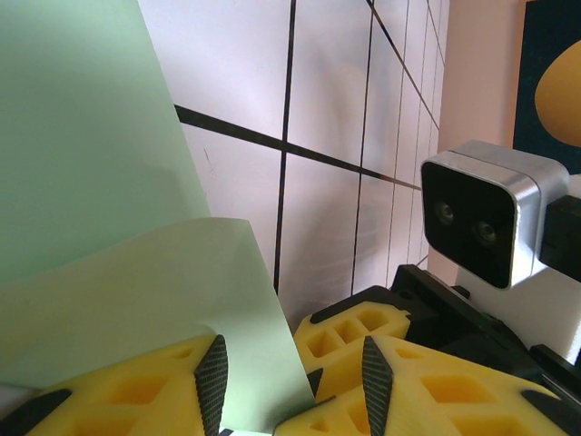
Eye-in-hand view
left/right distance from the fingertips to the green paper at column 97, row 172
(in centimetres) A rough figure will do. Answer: For the green paper at column 97, row 172: 4 cm to the left.
